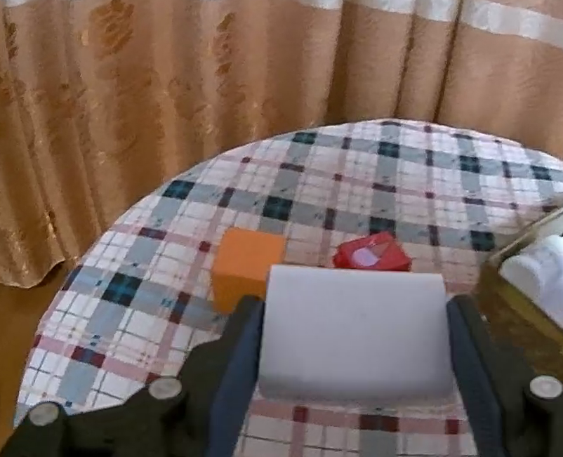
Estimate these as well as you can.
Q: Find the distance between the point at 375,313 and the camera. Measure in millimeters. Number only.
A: 114
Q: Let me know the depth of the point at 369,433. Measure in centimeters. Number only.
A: 20.8
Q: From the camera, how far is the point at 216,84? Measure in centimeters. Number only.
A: 49.8
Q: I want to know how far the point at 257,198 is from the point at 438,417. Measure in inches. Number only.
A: 8.4
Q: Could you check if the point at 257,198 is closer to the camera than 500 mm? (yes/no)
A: yes
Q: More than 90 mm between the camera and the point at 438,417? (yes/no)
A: yes
